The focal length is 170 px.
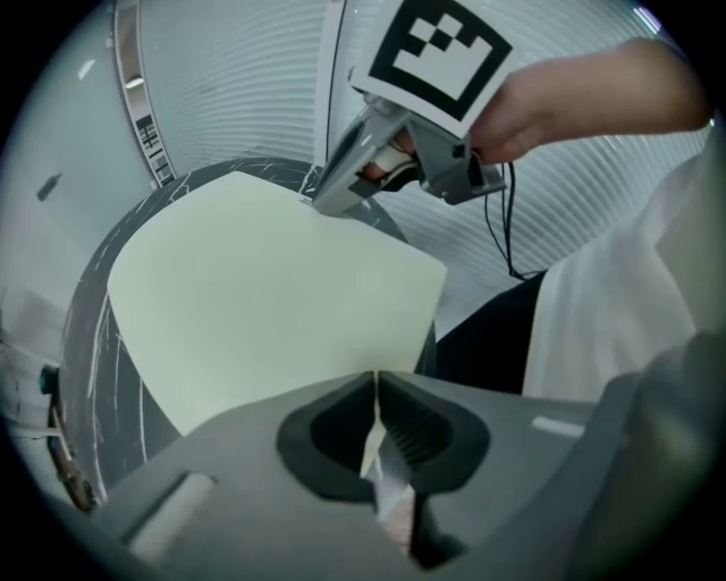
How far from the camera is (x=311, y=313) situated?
0.447 feet

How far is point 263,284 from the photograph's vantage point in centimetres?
13.6

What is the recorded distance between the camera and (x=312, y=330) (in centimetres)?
13.2

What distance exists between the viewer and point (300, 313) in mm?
135

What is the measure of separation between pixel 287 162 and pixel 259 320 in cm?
39.7

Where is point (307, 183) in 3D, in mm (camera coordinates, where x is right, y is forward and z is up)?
(-117, 290, 203)

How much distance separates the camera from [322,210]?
171 millimetres

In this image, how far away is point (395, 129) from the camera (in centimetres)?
9.5

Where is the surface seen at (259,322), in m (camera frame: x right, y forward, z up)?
(-0.091, 0.126, -0.028)

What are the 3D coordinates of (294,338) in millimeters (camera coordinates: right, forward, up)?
(-59, 128, -40)

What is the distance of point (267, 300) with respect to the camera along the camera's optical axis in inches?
5.23

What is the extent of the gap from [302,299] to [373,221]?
0.18 metres

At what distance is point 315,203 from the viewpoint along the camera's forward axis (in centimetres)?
16.6

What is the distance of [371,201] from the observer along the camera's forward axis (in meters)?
0.29
